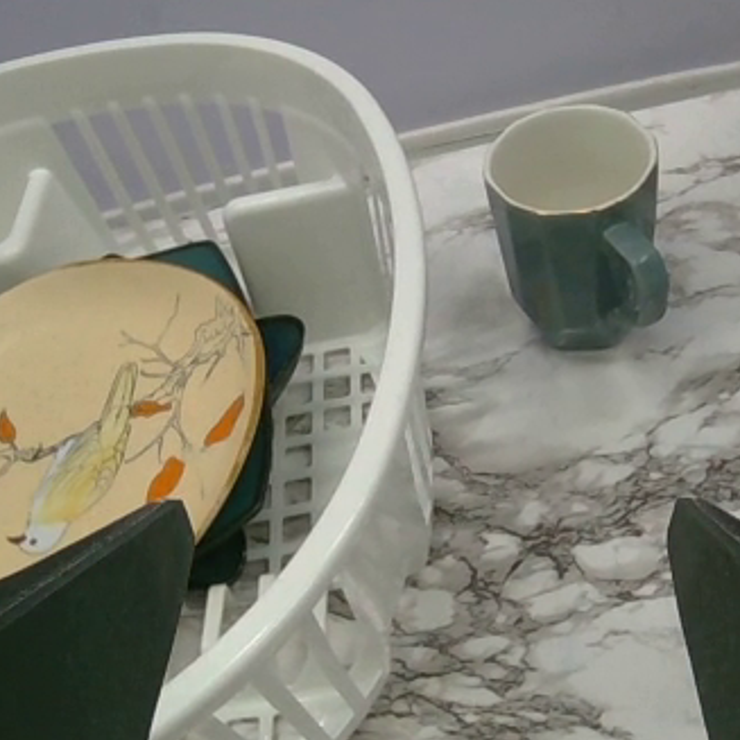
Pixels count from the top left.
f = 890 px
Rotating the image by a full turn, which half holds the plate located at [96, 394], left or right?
Left
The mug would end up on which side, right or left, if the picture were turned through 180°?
Left
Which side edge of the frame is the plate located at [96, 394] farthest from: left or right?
Right
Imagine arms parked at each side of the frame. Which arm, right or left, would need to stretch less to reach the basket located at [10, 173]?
Left
